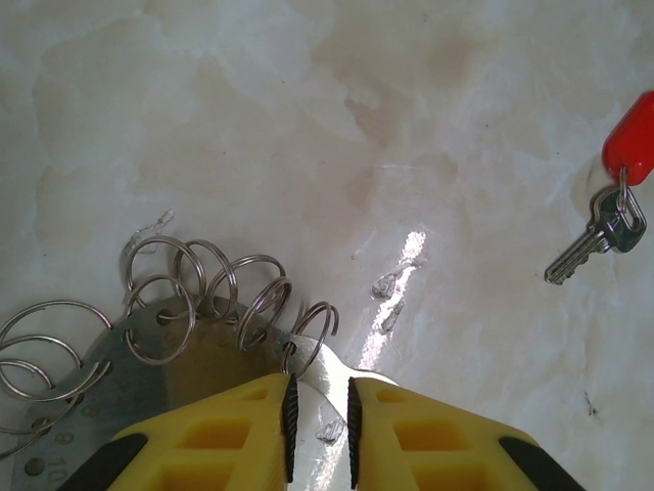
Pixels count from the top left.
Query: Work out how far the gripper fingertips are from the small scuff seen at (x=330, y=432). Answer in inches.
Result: That's about 1.4 in.
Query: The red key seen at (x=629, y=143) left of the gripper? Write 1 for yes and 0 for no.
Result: 0
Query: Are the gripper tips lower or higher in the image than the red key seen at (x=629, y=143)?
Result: In the image, the gripper tips appear lower than the red key seen at (x=629, y=143).
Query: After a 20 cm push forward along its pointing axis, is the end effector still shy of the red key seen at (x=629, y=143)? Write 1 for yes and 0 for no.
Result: 0
